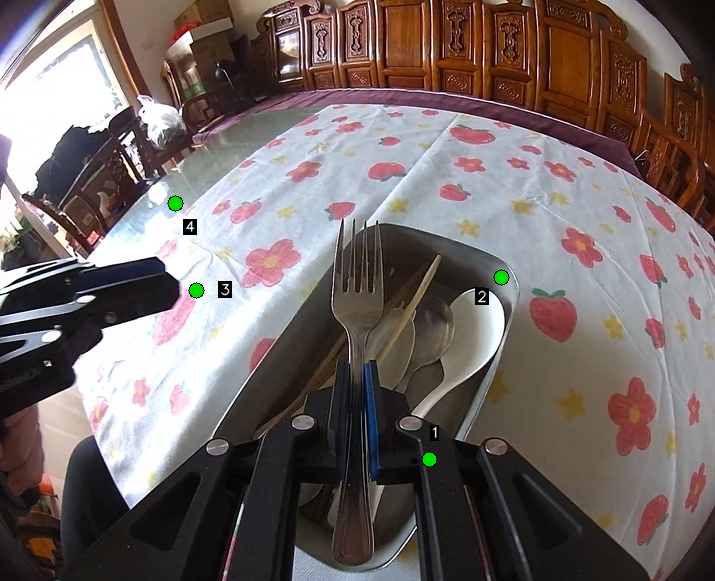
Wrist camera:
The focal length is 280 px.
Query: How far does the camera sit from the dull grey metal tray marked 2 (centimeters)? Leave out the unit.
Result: 16.8
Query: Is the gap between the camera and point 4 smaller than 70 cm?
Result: Yes
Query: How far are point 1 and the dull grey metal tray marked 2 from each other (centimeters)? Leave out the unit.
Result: 14.4
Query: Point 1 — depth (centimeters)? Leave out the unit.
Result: 6.3
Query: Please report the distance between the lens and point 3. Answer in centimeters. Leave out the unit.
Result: 28.4
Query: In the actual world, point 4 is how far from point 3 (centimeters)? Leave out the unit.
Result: 30.1
